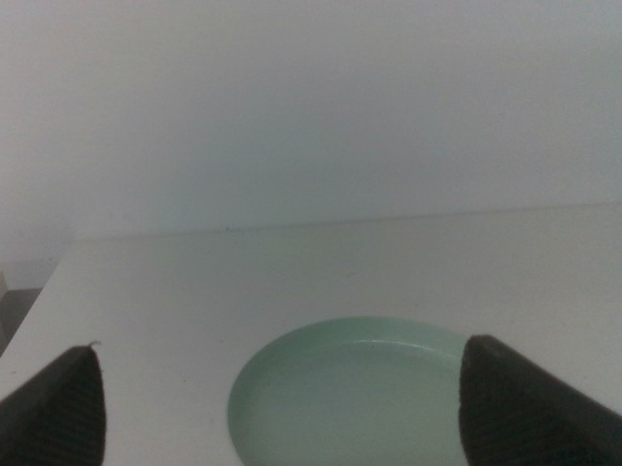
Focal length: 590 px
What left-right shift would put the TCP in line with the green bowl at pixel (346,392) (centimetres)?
5.2 centimetres to the right
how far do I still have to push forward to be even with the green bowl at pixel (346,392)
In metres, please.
0.233 metres
